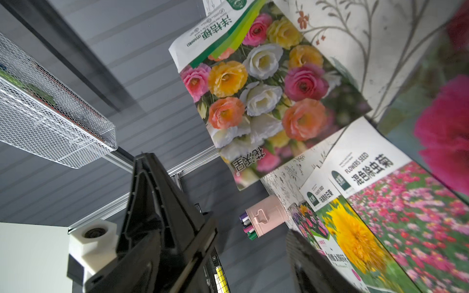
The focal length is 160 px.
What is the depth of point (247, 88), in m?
0.152
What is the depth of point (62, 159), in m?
0.393
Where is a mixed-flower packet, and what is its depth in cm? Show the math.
Location: (272, 97)
Endpoints: (200, 115), (312, 46)
Span in the image = √((312 − 200)² + (115 − 46)²) = 132 px
True span ≈ 11.8 cm
Depth = focal length × true span / span in the image = 160 × 11.8 / 132 = 14.3 cm
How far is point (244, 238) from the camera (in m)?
0.683
